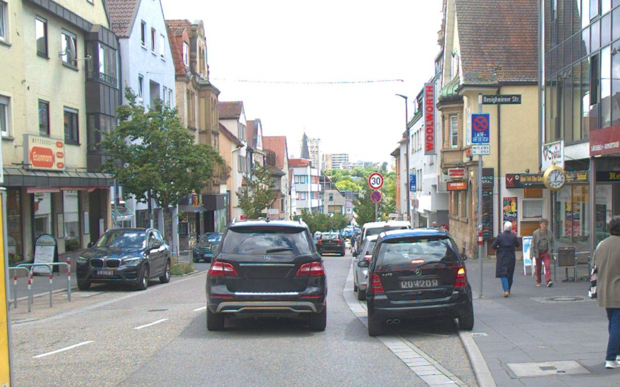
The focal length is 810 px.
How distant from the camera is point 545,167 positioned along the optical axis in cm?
2949

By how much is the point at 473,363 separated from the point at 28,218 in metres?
21.4

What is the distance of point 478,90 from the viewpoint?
1372 inches

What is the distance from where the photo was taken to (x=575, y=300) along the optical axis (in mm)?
16285

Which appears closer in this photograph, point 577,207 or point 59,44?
point 59,44

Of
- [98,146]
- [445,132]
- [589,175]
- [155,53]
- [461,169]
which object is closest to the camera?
[589,175]

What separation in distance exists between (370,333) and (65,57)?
72.5 feet

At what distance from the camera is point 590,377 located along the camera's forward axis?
8.12 metres

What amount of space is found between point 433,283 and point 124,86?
1189 inches

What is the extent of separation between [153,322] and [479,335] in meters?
5.89

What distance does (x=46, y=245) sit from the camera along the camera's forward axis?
2790cm

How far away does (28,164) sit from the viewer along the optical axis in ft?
83.8

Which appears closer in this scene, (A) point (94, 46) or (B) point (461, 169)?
(A) point (94, 46)

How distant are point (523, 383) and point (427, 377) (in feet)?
4.02

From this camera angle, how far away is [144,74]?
42.2m

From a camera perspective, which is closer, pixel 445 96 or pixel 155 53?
pixel 445 96

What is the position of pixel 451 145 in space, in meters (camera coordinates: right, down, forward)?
(6.80, -2.22, 38.96)

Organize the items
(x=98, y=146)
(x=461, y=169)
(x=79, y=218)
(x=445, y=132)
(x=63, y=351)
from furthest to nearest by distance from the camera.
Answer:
(x=445, y=132)
(x=461, y=169)
(x=79, y=218)
(x=98, y=146)
(x=63, y=351)

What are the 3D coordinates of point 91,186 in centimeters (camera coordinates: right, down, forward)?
(-803, -22, 3082)

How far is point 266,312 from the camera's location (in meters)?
12.1

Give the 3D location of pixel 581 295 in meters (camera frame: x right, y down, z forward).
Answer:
(5.93, 2.12, 17.31)

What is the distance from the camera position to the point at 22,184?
24.8 metres

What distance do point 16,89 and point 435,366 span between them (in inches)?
840
